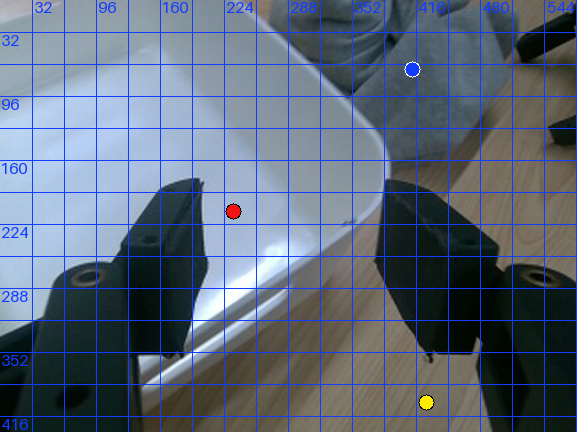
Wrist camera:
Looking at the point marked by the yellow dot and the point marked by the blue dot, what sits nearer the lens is the point marked by the yellow dot.
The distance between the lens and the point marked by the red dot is 26 cm.
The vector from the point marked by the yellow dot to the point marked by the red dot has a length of 16 cm.
